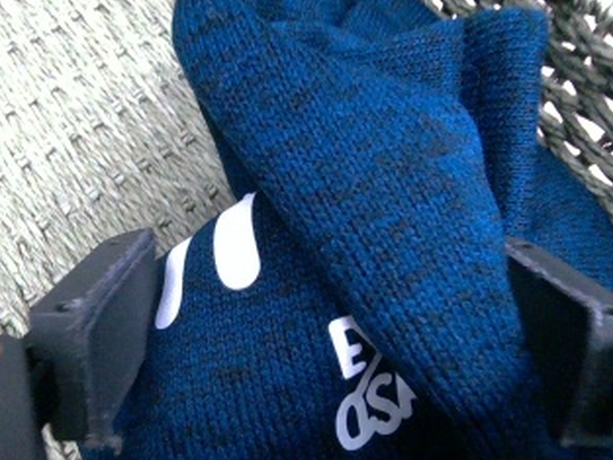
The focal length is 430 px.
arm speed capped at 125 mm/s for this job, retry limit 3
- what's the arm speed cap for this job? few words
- 125 mm/s
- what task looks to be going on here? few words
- picking up or placing knitted fabric
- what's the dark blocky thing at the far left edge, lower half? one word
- gripper
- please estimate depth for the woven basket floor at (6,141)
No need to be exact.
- About 6in.
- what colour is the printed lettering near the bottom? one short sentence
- The lettering is white.
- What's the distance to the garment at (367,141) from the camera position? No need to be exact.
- About 4in.
